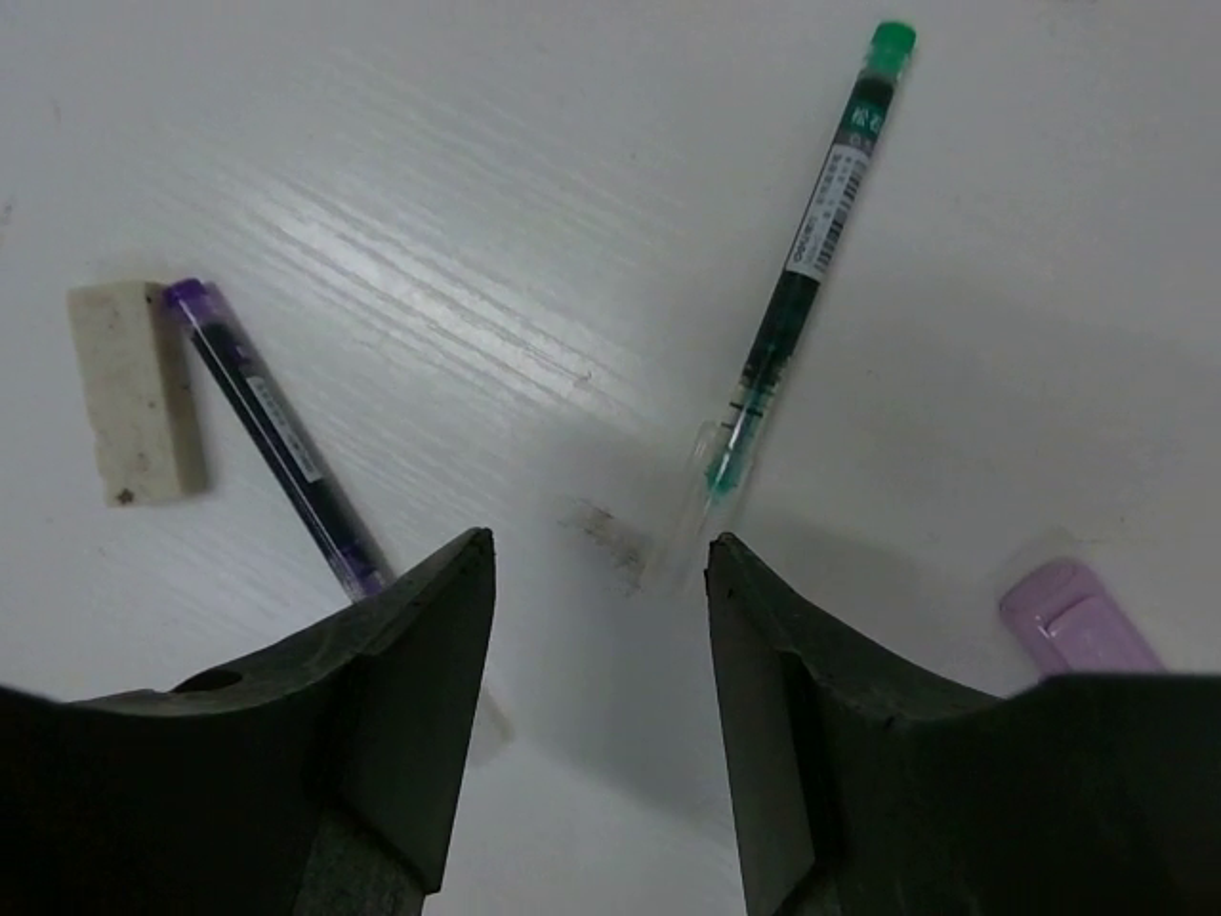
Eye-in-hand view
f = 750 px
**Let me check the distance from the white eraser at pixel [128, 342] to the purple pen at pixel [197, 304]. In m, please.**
0.018 m

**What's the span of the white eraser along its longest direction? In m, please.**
0.054 m

